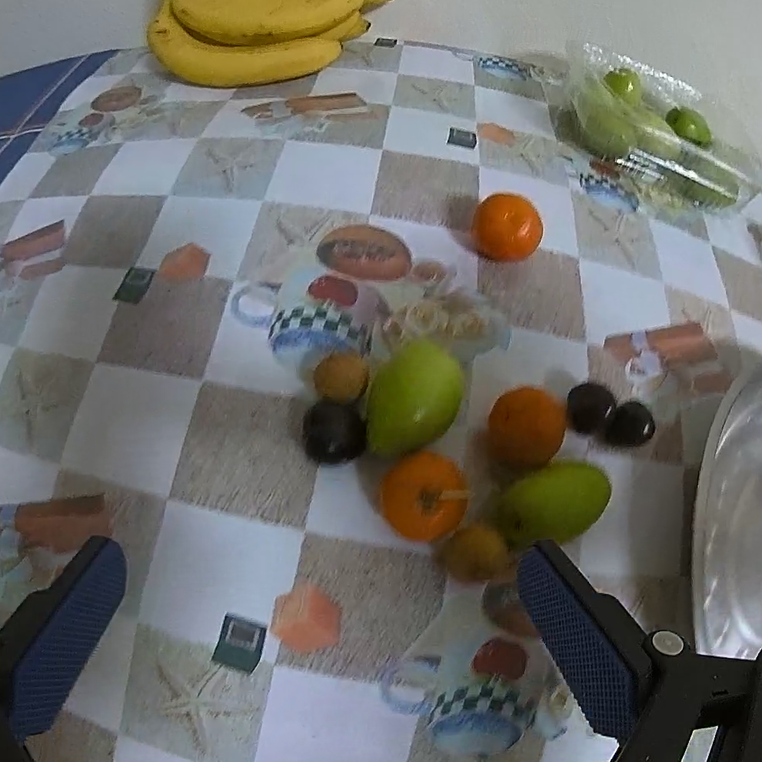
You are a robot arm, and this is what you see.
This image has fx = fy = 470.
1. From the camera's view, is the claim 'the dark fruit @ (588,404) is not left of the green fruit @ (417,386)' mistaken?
No.
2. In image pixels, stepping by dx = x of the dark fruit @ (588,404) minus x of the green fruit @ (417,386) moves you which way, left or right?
Right.
